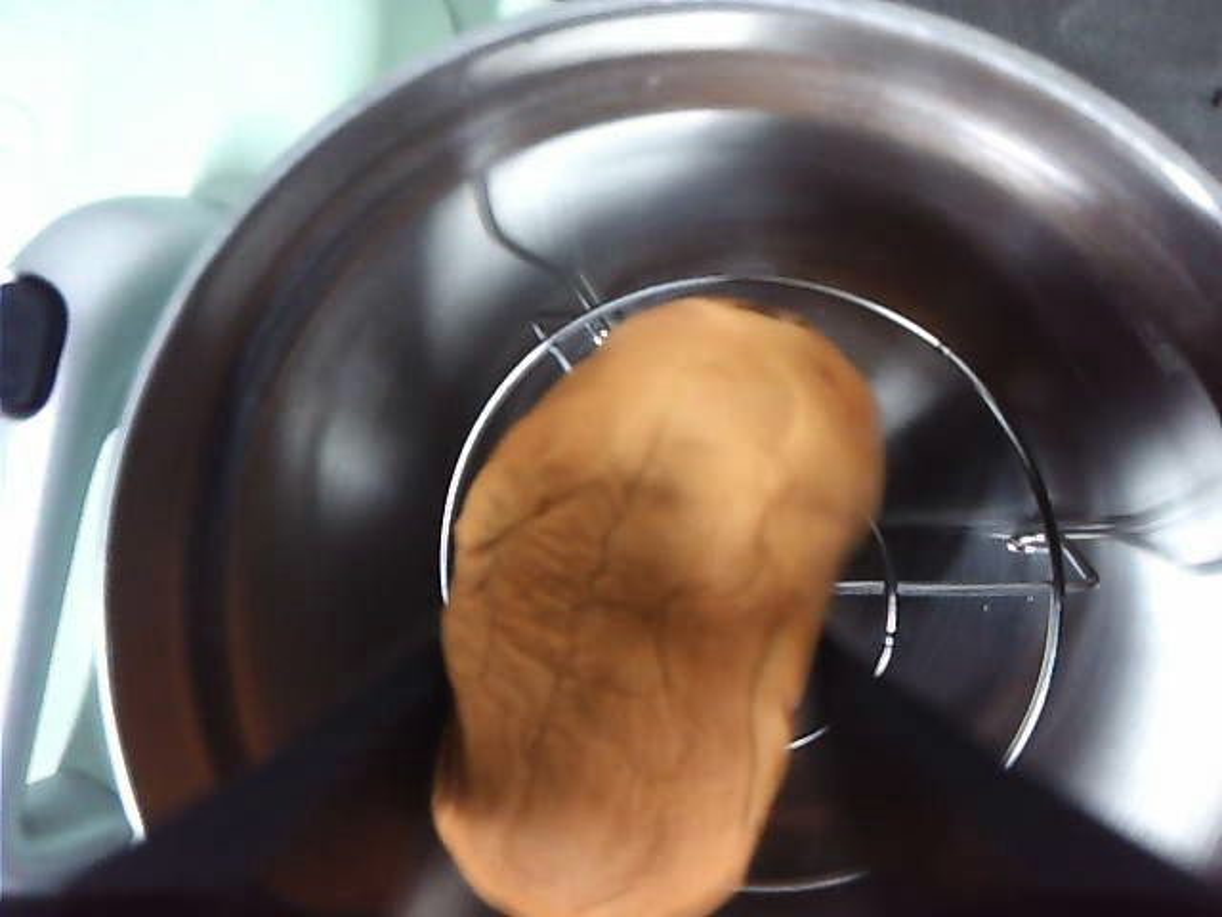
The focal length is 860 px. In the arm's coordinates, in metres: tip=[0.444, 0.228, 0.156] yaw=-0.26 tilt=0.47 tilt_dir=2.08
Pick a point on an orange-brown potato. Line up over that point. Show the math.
Orange-brown potato: pixel (650, 614)
Where the gripper would land: (633, 662)
Gap right in the image ≈ 0.010 m
Gap up in the image ≈ 0.012 m
Image right, in the arm's axes = (cos(yaw), sin(yaw)) = (cos(-0.26), sin(-0.26)) = (0.966, -0.257)
Image up, in the arm's axes = (-sin(yaw), cos(yaw)) = (0.257, 0.966)
Move = gap right · image right + gap up · image up = 0.010 · (0.966, -0.257) + 0.012 · (0.257, 0.966) = (0.013, 0.009) m
New position = tip + move = (0.444, 0.228) + (0.013, 0.009) = (0.457, 0.237) m
Length of the move = √(0.013² + 0.009²) = 0.016 m
Lined up already (within 0.02 m)? 0.016 < 0.02, so yes
